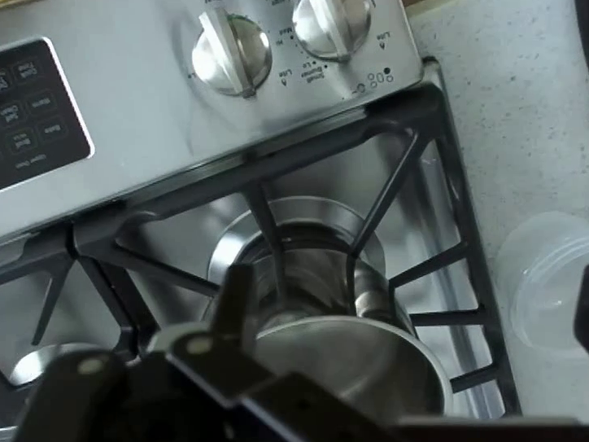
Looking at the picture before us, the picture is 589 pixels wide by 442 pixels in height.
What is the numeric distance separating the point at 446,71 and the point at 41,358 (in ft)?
1.361

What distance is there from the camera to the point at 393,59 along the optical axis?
399 millimetres

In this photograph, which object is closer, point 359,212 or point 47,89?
point 47,89

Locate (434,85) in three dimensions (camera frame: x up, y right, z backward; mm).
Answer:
(94, 97, -416)

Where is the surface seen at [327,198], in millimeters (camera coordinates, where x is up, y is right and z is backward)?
(19, 28, -503)

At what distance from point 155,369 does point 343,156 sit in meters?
0.387

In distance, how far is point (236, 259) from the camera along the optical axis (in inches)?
20.01

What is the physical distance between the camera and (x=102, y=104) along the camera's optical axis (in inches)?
16.02

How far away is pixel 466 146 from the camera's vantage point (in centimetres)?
46.4

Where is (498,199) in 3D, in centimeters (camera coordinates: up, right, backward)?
(1.7, 16.7, -48.8)

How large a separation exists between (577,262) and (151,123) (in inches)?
13.07

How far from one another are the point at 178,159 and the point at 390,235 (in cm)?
19.9

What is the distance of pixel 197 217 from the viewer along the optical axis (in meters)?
0.495

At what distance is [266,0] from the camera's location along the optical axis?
39.5 centimetres

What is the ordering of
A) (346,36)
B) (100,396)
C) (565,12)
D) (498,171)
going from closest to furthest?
(100,396) < (346,36) < (565,12) < (498,171)

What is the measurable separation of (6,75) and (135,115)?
0.092 m

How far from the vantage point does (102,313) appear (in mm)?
519

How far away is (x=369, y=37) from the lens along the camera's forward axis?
397 mm

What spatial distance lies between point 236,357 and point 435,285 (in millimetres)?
397

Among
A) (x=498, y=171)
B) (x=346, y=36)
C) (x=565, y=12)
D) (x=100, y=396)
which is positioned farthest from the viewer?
(x=498, y=171)

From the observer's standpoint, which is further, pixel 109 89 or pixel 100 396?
pixel 109 89

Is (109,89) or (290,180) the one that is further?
(290,180)

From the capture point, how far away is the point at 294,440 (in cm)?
8.3
